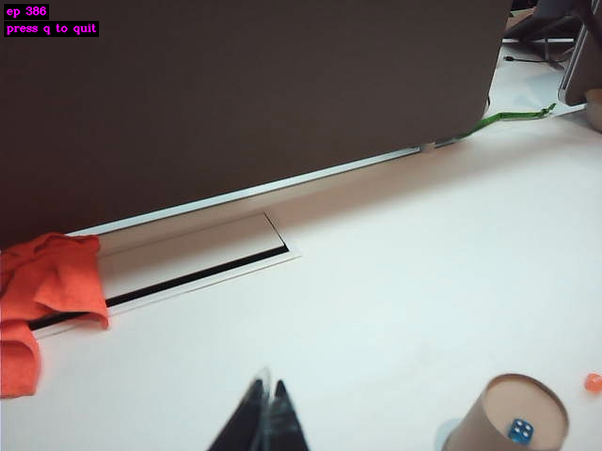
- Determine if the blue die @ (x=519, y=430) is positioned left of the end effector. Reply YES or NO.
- NO
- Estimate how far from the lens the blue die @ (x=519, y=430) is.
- About 0.262 metres.
